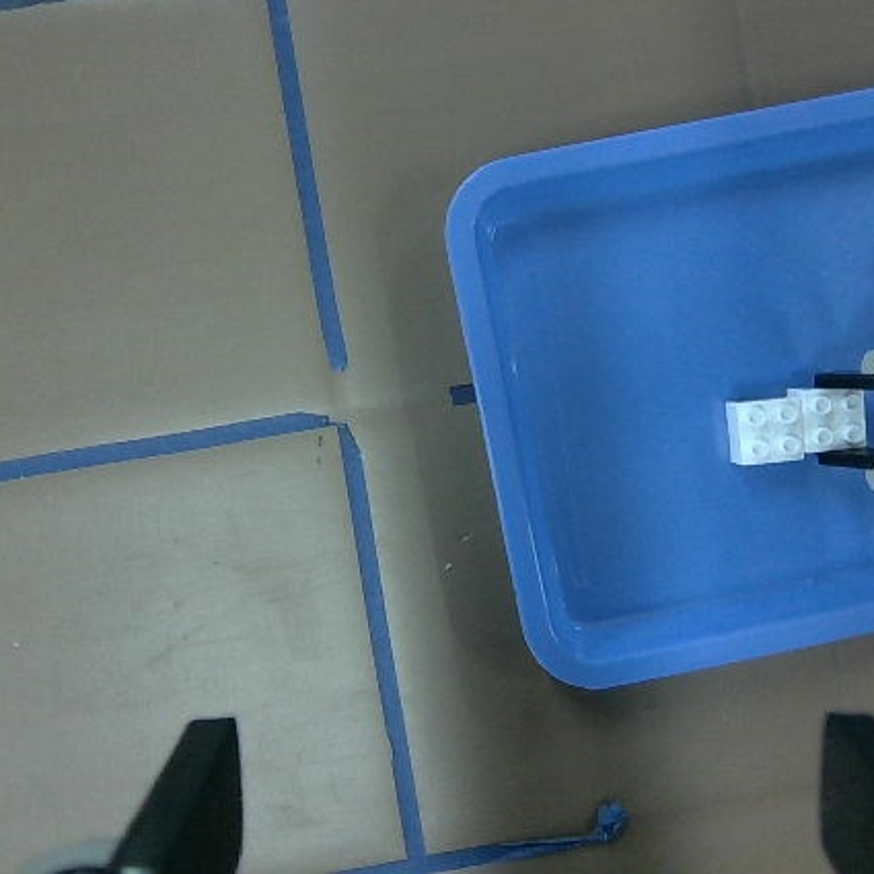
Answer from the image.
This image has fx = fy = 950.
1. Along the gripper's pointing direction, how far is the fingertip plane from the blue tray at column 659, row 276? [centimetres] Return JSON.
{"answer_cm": 35.0}
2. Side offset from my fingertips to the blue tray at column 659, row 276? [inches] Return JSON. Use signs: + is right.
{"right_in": 3.6}
